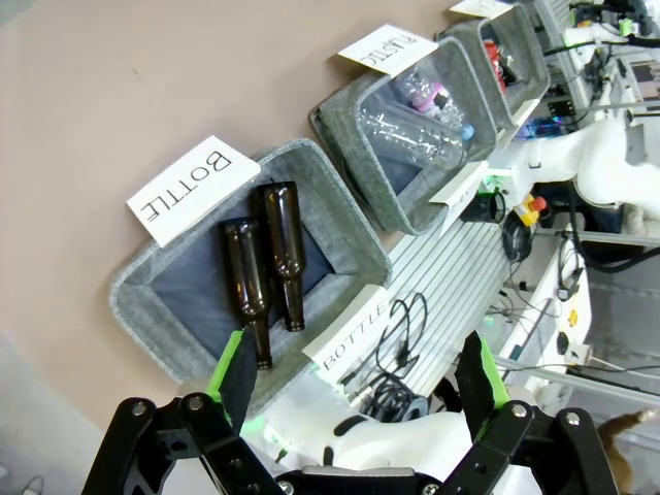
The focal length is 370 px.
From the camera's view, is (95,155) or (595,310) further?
(595,310)

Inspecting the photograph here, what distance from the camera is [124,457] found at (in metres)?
0.073

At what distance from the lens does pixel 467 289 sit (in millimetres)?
895

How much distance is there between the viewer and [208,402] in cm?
9.6

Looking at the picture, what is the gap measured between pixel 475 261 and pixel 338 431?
59.1cm

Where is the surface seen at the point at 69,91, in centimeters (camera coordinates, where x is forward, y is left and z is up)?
(30.5, 29.8, 19.5)

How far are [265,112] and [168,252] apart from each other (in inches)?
8.30

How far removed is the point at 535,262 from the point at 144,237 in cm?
107.7

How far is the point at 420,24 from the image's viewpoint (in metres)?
0.543

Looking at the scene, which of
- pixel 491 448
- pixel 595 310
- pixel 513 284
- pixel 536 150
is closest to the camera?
pixel 491 448

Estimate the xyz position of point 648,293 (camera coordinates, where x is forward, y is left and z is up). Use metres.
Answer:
(1.878, -2.084, -0.179)

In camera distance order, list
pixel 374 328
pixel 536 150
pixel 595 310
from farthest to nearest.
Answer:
pixel 595 310 > pixel 536 150 > pixel 374 328

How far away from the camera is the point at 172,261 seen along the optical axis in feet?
1.309

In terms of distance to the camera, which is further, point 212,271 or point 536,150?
point 536,150

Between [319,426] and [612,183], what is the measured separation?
720 millimetres

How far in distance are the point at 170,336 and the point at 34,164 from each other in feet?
0.838

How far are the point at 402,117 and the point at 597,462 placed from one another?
0.540 m

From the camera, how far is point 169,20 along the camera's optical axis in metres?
0.344

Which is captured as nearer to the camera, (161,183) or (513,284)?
(161,183)

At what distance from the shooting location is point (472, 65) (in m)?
0.532

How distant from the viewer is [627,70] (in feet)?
4.786

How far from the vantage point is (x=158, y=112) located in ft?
1.212

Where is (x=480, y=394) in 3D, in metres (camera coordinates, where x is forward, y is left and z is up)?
(0.113, -0.048, -0.043)
